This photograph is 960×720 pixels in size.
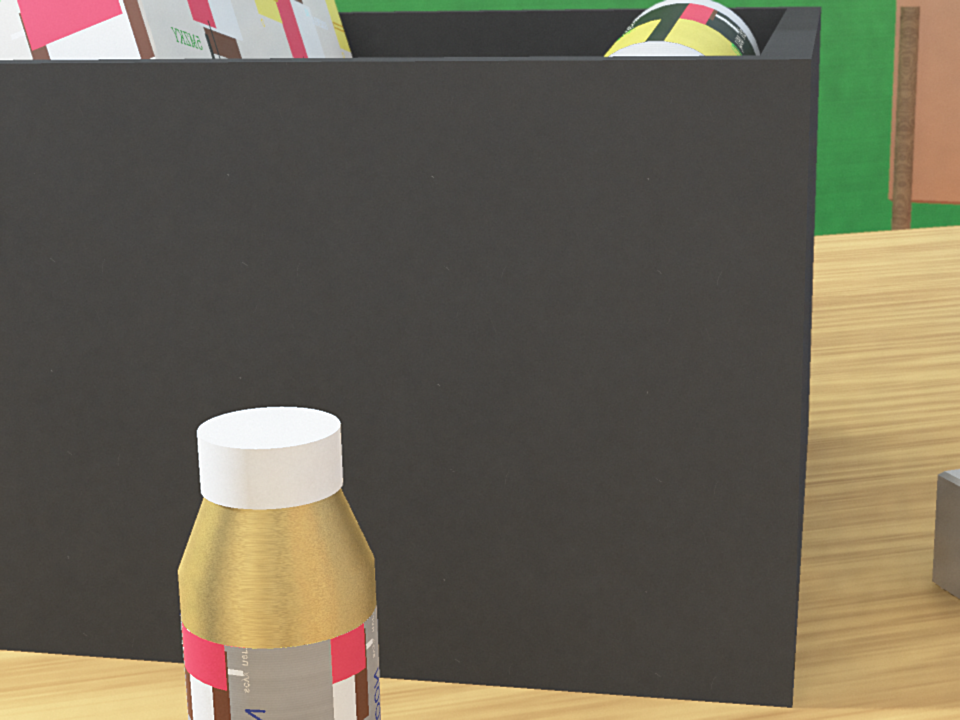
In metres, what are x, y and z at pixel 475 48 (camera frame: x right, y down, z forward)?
(-0.002, -0.125, 0.661)

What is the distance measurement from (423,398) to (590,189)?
72 millimetres

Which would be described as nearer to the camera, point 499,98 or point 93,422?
point 499,98

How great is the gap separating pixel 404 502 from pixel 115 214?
0.110m

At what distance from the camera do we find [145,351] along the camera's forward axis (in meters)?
0.452

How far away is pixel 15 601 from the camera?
48.0cm

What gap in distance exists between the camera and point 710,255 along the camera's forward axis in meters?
0.413

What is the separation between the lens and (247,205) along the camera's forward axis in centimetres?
43.5

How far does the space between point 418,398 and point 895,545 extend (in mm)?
198

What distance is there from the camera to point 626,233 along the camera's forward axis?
41.6 centimetres

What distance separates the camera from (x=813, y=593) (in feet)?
1.685

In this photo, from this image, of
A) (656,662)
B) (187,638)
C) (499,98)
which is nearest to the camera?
(187,638)

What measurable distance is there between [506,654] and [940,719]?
115 millimetres

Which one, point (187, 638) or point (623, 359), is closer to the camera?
point (187, 638)

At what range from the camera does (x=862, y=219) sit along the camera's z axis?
12.985 ft

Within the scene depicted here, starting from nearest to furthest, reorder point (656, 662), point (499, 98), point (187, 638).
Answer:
1. point (187, 638)
2. point (499, 98)
3. point (656, 662)

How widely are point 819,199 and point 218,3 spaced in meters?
3.491

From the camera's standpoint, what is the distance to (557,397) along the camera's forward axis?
43.1 cm

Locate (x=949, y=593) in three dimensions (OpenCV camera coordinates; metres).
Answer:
(0.145, 0.072, 0.511)

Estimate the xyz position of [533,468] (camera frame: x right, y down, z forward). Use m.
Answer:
(0.014, 0.029, 0.437)

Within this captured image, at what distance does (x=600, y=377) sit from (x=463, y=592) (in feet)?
0.238

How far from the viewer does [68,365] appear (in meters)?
0.458
